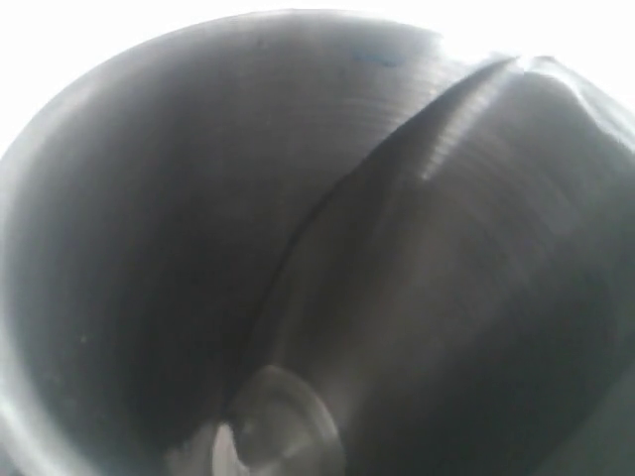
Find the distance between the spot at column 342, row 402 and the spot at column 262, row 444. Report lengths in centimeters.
2.1 centimeters
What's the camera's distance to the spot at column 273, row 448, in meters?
0.066 meters
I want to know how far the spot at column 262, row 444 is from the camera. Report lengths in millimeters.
67 millimeters
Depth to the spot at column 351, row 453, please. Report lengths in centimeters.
6.4 centimeters
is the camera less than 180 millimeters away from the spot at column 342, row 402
yes
